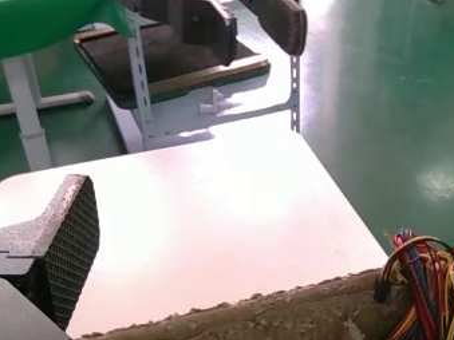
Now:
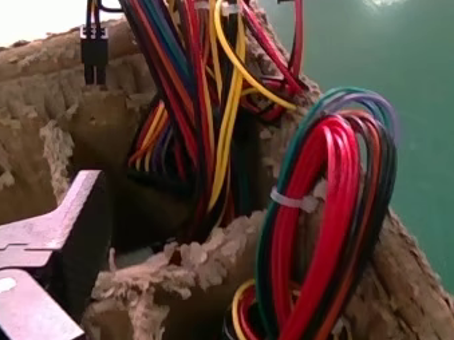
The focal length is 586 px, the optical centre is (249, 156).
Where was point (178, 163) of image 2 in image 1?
out of view
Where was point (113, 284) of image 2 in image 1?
out of view
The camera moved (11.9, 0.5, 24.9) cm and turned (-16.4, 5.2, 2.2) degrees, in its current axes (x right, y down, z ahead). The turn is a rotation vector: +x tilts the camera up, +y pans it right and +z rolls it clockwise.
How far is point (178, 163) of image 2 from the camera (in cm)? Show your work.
Match in image 1: out of view, so can't triangulate
Depth by eye ≈ 24.5 cm
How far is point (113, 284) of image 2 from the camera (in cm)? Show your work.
Match in image 1: out of view, so can't triangulate
Depth by eye ≈ 19.1 cm
